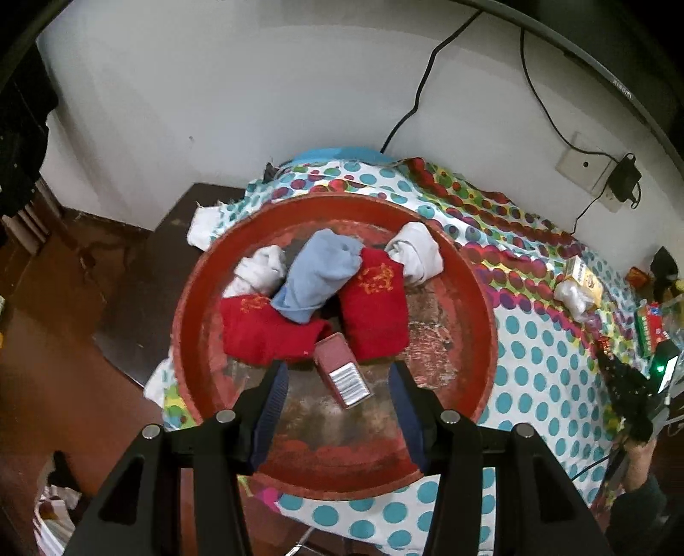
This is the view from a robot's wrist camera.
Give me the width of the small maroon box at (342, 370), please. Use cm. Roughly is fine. 3 cm
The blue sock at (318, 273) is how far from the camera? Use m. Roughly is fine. 0.21 m
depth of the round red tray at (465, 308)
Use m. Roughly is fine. 0.28 m
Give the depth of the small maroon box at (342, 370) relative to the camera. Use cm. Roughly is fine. 21 cm
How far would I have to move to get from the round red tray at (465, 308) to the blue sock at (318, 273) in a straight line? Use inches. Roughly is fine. 7 in
